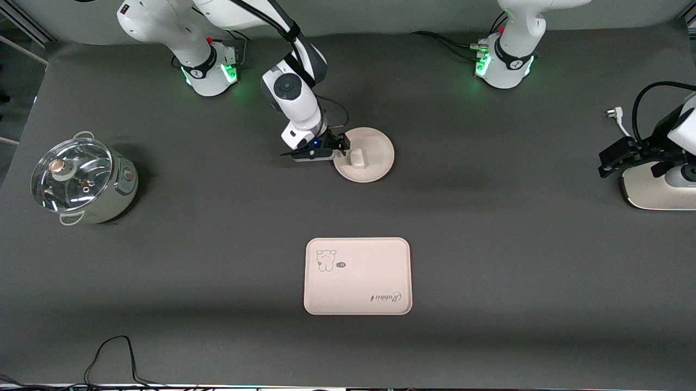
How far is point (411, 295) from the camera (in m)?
0.994
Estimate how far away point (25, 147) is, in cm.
124.1
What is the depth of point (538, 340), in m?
0.944
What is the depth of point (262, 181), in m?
1.145
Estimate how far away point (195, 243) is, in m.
1.080
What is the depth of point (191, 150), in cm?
119.4
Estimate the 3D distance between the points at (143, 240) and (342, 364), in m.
0.707
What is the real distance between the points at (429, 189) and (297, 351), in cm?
61.3
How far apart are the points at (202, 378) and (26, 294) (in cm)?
60.9
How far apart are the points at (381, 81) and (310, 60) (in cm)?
44.0
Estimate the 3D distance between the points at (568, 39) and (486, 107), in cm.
43.7
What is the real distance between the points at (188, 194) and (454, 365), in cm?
93.9
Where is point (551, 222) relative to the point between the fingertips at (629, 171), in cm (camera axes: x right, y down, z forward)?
10.7, 12.3, 42.8
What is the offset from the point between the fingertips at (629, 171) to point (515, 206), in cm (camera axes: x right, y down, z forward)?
1.2, 7.4, 45.4
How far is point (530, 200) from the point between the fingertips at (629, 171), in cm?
46.6
